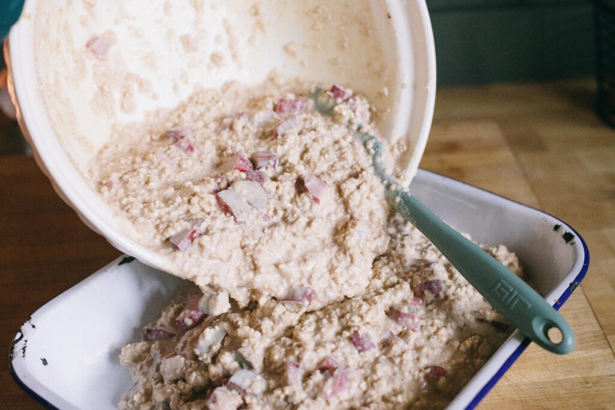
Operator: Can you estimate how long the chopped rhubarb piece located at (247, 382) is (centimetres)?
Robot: 2.2 cm
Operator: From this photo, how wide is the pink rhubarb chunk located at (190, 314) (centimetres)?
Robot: 1.5 cm
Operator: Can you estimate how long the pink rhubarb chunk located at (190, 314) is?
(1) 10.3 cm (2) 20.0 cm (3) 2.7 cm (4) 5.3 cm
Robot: (3) 2.7 cm
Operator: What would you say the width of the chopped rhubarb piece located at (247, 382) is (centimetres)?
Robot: 1.3 cm
